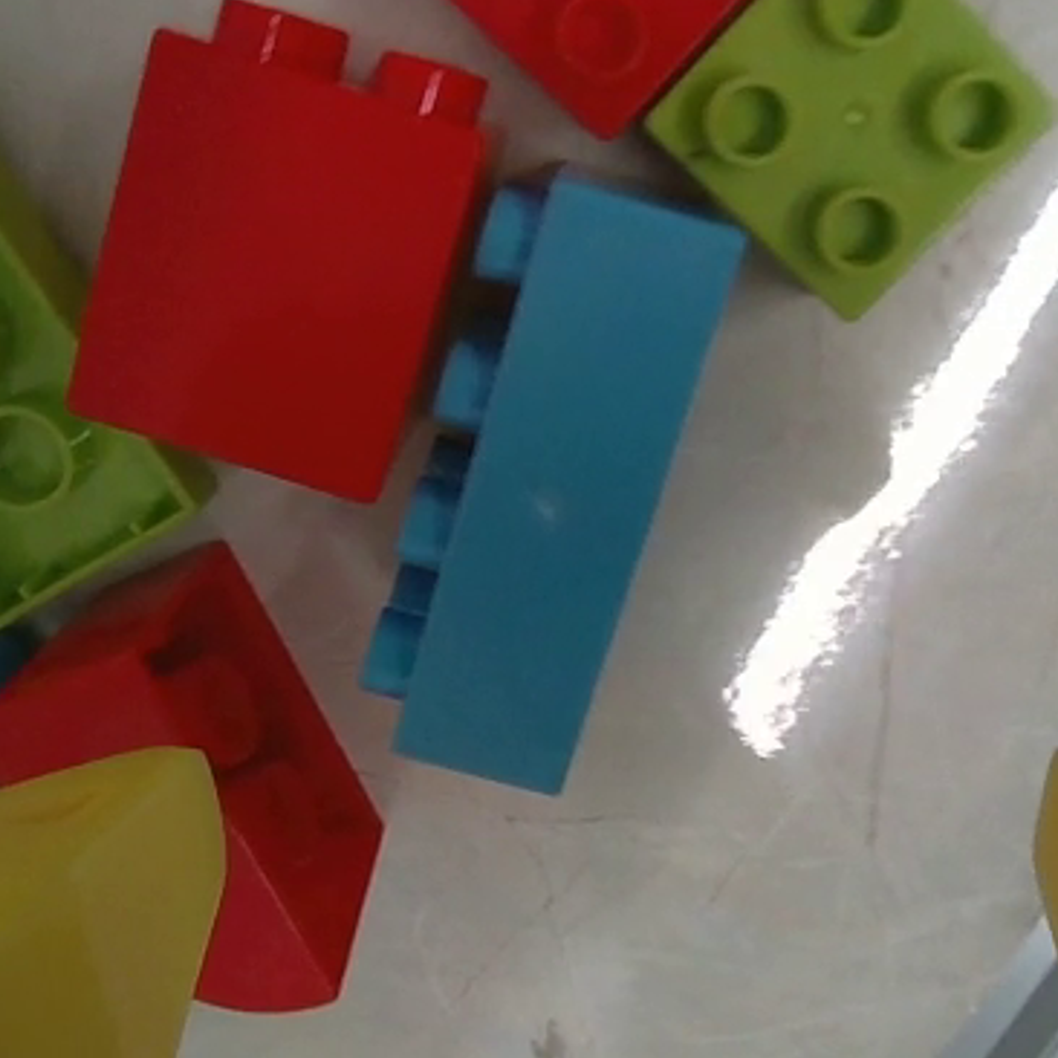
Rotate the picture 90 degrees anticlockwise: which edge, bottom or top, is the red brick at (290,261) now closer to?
bottom
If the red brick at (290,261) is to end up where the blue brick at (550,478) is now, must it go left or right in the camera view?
right
